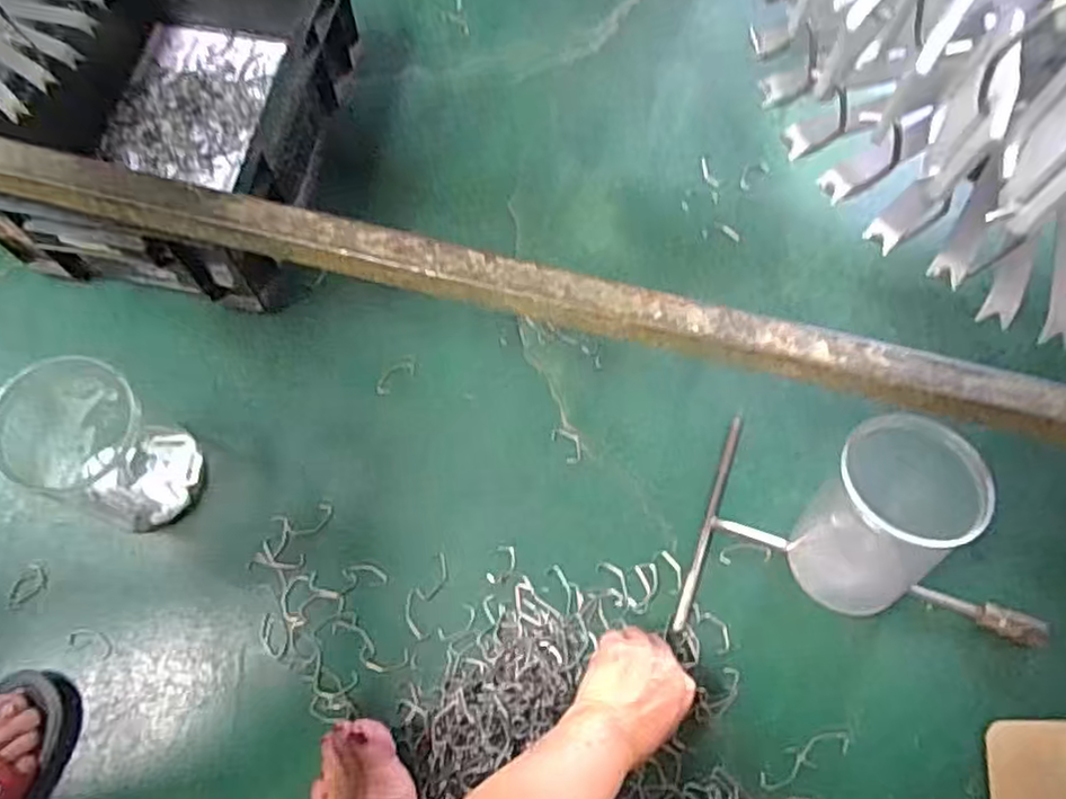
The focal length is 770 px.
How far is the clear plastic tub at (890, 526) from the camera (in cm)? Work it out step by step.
Edges: (794, 580), (970, 443)
Real size ≈ 16.7 cm
Size in the image = √((970 − 794)² + (580 − 443)²) = 223 px
Distance = focal length × real size / size in the image = 770 × 16.7 / 223 = 57.7 cm
